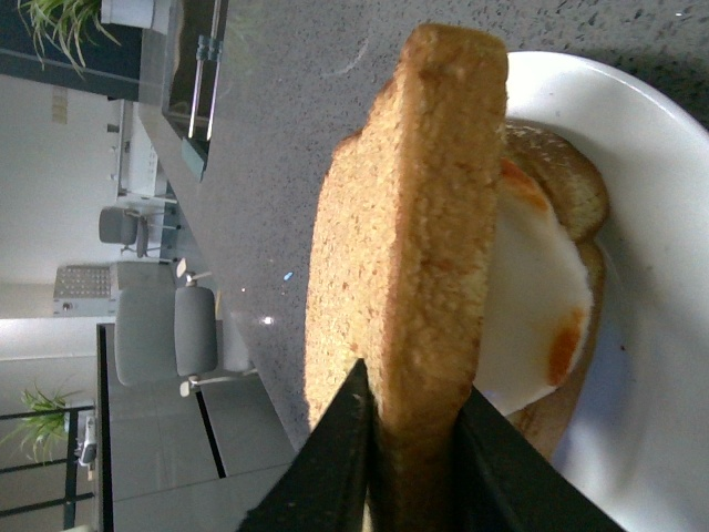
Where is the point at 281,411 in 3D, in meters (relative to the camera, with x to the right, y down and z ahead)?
(-0.067, 0.128, 0.401)

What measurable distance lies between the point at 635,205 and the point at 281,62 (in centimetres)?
37.7

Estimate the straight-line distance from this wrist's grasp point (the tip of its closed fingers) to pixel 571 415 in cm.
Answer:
7.3

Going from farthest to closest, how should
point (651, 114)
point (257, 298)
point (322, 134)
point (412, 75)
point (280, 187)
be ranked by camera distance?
point (257, 298), point (280, 187), point (322, 134), point (651, 114), point (412, 75)

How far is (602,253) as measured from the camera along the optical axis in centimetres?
12.9

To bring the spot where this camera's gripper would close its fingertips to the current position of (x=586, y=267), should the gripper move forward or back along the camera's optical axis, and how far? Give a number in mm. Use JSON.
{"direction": "forward", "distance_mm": 19}

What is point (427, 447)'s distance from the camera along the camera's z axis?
0.246ft

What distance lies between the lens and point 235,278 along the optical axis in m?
0.544

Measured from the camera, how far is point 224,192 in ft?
1.983

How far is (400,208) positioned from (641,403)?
10.0 centimetres

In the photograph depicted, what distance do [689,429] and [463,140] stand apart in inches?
3.88

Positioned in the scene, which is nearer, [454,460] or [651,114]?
[454,460]

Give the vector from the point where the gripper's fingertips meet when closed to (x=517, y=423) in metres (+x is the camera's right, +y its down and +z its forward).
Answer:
(0.039, 0.021, 0.026)

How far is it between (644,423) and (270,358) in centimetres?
34.8

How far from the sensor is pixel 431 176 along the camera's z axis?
2.79 inches

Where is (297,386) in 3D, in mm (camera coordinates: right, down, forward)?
(-48, 96, 370)

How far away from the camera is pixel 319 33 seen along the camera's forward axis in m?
0.340

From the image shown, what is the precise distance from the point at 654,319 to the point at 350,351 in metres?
0.084

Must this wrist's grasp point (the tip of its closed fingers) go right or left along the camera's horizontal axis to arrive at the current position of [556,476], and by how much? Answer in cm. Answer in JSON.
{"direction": "right", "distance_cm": 2.2}

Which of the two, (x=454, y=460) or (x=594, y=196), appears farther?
(x=594, y=196)

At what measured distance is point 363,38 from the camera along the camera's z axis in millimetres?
282

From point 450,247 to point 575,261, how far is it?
0.058m

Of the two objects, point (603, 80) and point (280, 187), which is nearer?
point (603, 80)

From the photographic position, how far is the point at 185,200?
849 mm

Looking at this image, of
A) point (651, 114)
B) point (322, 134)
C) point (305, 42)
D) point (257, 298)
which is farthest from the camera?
point (257, 298)

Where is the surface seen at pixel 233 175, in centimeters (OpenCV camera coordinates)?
(-15.7, -12.3, 56.6)

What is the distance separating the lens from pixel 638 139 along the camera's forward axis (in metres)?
0.112
